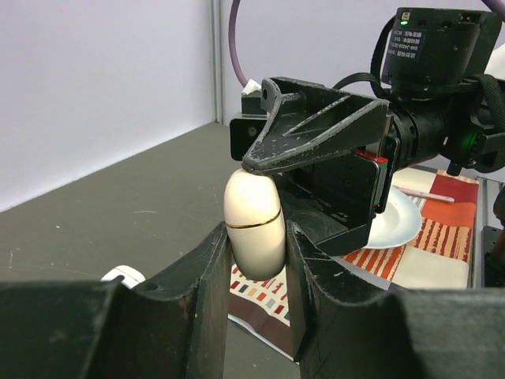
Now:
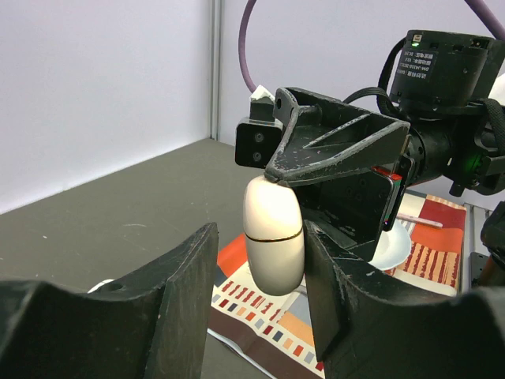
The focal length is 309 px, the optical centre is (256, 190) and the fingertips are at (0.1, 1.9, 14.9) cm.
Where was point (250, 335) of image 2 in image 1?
[262, 315]
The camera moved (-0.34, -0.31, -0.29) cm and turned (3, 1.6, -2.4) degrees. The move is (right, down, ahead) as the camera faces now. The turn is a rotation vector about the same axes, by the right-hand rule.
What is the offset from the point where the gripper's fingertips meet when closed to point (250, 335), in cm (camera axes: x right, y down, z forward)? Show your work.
In image 1: (262, 315)
Lens distortion: small
With the camera's turn undone = (262, 315) rotated by (-3, -1.6, 2.4) degrees = (248, 334)
Disparity in x = 248 - 250 = -2 px, too small to triangulate
Depth by eye ≈ 36.3 cm
Right of the camera ≈ -0.7 cm
Down from the camera ≈ 17.3 cm
Offset = (right, down, depth) - fingertips = (-0.7, 17.3, 36.3) - (0.1, 1.9, 14.9) = (-0.8, 15.4, 21.4) cm
Between the fingers? no
